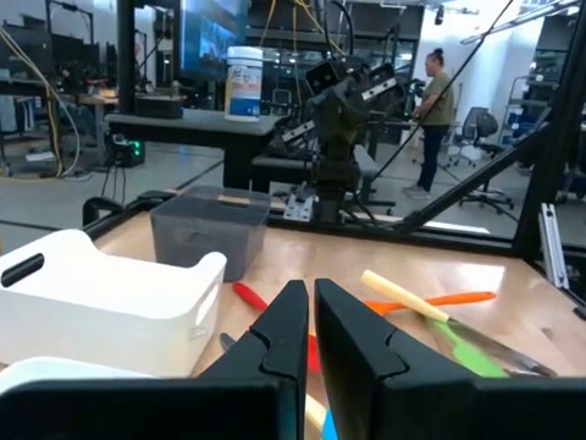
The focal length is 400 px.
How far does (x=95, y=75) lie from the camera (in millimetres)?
4286

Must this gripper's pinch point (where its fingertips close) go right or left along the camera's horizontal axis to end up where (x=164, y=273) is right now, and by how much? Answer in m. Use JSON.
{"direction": "left", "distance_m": 0.142}

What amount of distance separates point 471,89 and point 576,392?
207.00 inches

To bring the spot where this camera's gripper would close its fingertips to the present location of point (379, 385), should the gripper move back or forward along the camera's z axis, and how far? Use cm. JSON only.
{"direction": "back", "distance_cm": 5.0}

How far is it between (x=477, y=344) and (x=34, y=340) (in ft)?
1.42

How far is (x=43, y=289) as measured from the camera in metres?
0.40

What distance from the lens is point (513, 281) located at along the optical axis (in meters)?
0.62

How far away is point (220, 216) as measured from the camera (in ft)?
2.25

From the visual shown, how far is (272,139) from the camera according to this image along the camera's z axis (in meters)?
1.20

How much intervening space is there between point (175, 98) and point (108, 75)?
3951 mm

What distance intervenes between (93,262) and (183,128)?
724mm

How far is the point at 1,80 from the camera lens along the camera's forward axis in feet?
12.46

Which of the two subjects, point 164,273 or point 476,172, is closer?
point 164,273

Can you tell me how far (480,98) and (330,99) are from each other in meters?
4.79

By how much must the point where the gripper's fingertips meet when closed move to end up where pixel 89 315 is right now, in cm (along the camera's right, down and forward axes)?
(-16.6, 5.6, 19.4)

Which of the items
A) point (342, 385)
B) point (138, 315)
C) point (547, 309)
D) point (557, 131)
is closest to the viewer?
point (342, 385)

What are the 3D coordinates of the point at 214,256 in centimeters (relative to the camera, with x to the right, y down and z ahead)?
(-8.1, 3.7, 39.9)

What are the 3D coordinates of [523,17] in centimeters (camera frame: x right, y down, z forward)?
(245.4, -216.1, 435.8)

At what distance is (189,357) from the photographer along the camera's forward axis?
334 mm

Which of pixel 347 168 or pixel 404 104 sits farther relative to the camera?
pixel 347 168

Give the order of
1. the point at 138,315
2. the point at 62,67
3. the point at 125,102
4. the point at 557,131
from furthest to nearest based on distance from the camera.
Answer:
the point at 62,67 → the point at 125,102 → the point at 557,131 → the point at 138,315

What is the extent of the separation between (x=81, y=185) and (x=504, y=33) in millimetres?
4761

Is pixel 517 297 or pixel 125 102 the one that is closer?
pixel 517 297

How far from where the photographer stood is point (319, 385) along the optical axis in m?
0.35

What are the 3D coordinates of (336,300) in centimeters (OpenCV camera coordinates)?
(1.0, 1.8, 9.0)

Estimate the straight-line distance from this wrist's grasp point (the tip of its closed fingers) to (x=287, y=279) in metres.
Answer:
0.45

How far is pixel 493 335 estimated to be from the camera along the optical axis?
463 millimetres
